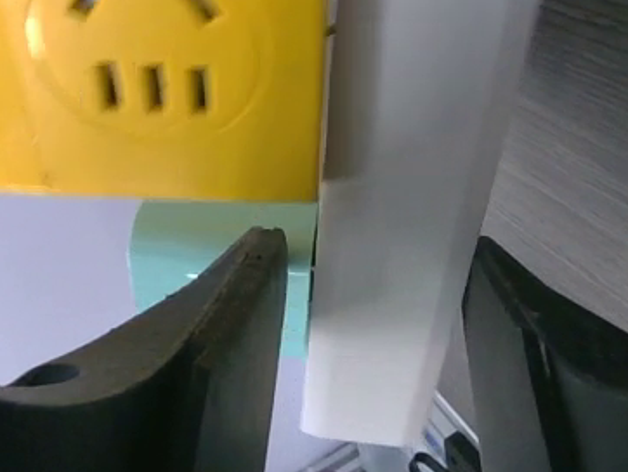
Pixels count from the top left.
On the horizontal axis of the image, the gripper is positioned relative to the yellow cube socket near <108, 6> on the right.
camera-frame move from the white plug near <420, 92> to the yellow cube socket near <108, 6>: 4.0 cm left, 0.8 cm up and 2.6 cm back
